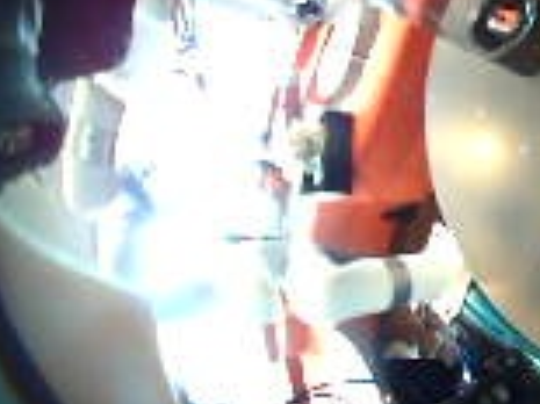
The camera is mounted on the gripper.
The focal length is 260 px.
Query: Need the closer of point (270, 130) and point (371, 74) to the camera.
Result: point (371, 74)
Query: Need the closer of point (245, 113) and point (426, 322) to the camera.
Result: point (426, 322)
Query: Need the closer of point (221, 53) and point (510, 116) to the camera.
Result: point (510, 116)
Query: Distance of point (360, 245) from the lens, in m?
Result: about 1.80 m
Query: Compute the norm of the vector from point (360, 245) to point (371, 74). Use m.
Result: about 1.19 m
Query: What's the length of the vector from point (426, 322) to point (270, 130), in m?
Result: about 4.54 m
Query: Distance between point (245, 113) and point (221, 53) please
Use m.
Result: about 1.18 m
